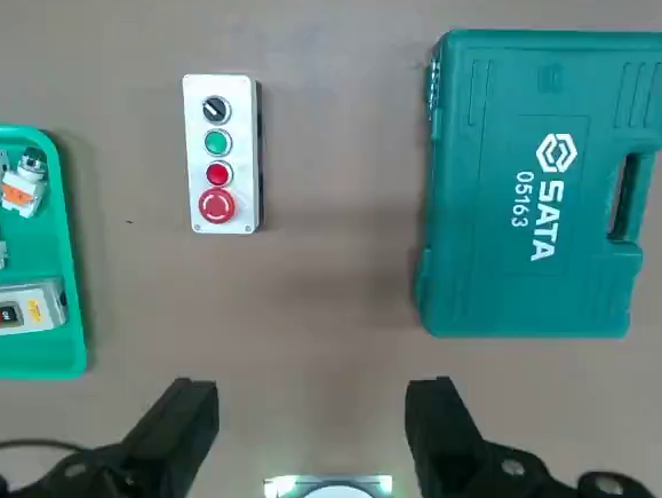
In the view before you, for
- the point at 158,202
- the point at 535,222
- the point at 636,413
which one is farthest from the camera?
the point at 636,413

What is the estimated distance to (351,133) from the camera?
535 mm

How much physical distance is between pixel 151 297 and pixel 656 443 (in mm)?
779

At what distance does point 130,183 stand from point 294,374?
336 millimetres

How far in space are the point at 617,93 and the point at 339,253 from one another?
1.179ft

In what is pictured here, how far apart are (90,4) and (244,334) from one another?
0.44 meters

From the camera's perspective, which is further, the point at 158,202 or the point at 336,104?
the point at 158,202

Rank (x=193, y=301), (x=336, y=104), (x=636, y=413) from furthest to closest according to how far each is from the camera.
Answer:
(x=636, y=413) > (x=193, y=301) > (x=336, y=104)

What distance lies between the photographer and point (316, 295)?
597mm

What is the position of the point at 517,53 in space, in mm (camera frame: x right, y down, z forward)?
(190, -199, 442)

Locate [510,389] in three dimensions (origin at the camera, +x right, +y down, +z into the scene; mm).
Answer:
(261, 205, 634)

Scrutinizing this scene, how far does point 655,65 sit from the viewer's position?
44.4cm

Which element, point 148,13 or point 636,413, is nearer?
point 148,13

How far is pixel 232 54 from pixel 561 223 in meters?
0.42

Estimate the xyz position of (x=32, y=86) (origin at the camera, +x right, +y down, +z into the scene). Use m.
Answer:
(-0.353, -0.192, 0.528)

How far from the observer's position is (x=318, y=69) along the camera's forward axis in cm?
51.5

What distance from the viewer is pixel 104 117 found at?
537 millimetres

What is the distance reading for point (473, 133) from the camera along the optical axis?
465 millimetres

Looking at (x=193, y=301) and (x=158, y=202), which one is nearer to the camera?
(x=158, y=202)

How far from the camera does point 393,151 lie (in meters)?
0.54

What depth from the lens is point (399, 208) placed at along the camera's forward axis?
0.56 m

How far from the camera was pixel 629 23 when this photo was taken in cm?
49.4

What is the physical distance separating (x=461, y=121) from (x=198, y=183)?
0.959 feet
